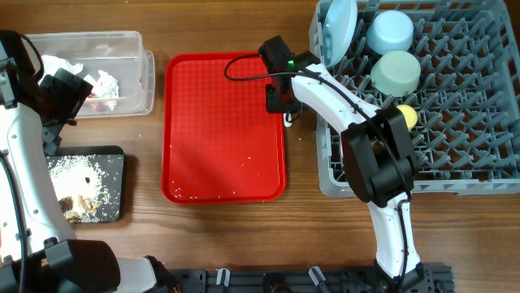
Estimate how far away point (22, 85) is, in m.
0.452
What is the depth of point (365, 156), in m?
0.523
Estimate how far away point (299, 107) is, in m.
0.854
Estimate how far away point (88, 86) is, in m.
0.644
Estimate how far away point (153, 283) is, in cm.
65.7
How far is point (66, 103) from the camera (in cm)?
61.7
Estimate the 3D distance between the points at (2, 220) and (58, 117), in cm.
24.2
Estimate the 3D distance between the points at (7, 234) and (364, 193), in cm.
45.3
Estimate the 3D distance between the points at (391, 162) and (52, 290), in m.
0.471
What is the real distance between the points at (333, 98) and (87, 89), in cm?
42.1
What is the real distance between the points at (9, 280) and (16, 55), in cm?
31.1
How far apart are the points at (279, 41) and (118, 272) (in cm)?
51.1
